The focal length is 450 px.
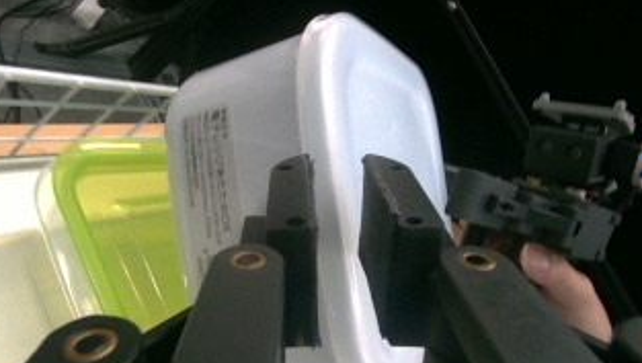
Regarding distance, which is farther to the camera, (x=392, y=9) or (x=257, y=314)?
(x=392, y=9)

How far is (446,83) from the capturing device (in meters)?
1.59

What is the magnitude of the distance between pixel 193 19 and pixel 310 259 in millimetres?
1452

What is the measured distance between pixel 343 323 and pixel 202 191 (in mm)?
66

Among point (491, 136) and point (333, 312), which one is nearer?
point (333, 312)

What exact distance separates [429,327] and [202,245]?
9.5 centimetres

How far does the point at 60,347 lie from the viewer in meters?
0.06

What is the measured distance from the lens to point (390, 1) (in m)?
1.62

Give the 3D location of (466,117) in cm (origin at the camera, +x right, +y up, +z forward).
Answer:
(50.2, 21.8, 156.5)

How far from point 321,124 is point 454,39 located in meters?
1.60

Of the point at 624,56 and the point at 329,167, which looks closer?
the point at 329,167

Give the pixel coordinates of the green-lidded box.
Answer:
(117,226)

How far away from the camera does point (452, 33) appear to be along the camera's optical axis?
157.8 centimetres

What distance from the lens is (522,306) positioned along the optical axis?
0.06 meters

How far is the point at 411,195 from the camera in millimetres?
92

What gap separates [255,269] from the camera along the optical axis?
0.235 ft

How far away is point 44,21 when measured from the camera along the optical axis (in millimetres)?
1413

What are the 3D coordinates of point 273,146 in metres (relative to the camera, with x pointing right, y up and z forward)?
(-0.014, 0.011, 0.137)
